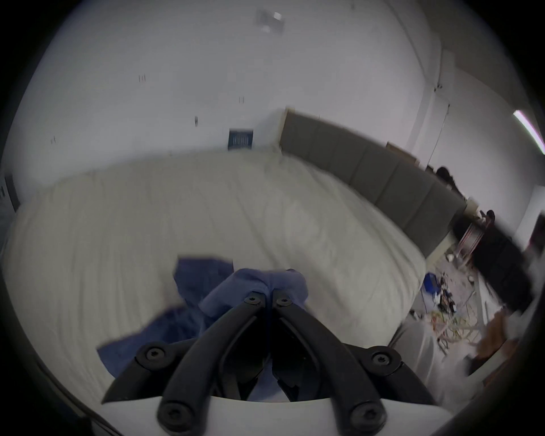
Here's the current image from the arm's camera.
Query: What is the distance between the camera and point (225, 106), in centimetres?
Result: 79.5
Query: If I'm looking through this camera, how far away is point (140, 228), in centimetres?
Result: 32.2
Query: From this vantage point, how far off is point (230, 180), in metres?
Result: 0.592
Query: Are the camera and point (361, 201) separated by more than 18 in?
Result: yes
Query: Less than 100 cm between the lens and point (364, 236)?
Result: yes
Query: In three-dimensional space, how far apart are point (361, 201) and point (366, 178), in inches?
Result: 4.0
